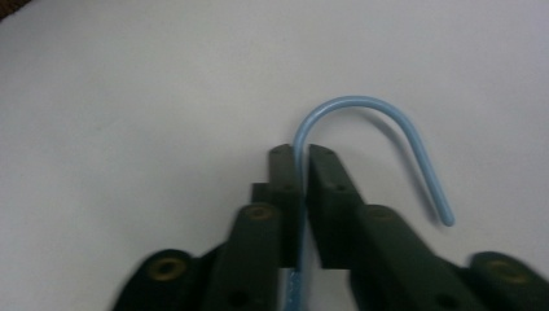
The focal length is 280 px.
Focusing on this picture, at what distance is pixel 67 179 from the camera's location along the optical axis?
114mm

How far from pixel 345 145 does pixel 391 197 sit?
2.7cm

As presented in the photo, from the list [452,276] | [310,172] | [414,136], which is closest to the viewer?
[452,276]

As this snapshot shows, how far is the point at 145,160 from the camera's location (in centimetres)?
11.5

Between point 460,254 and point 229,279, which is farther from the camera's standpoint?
point 460,254

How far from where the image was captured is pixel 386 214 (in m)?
0.068

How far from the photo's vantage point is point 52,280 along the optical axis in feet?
0.349

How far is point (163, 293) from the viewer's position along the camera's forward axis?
0.051m

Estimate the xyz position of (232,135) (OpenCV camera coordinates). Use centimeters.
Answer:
(-1.7, -0.8, 11.6)

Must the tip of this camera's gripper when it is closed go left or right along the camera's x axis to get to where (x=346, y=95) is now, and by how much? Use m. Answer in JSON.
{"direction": "right", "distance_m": 0.021}

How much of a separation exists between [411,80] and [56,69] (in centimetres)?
15.5

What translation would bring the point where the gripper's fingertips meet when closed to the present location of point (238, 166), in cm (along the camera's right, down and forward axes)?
(-2.3, -0.2, 0.1)

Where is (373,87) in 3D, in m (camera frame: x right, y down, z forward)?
(0.042, -0.028, 0.118)

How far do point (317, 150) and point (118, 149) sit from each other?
0.082 metres

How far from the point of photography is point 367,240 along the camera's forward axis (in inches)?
2.46

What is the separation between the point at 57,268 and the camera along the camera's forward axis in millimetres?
107

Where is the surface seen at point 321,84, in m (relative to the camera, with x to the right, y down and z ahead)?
(0.020, -0.030, 0.119)

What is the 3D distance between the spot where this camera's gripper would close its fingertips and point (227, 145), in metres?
0.030

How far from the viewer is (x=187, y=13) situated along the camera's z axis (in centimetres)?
12.8

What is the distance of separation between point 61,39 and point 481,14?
18.9 centimetres

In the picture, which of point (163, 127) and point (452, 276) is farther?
point (163, 127)

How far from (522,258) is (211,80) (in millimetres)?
138

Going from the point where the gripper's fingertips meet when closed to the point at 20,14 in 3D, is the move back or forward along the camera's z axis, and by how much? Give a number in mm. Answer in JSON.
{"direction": "forward", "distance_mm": 19}

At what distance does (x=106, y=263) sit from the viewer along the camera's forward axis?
0.107 m

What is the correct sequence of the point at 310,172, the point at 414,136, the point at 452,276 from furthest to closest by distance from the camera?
the point at 414,136 → the point at 310,172 → the point at 452,276

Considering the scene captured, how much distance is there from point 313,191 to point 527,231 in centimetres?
8.7
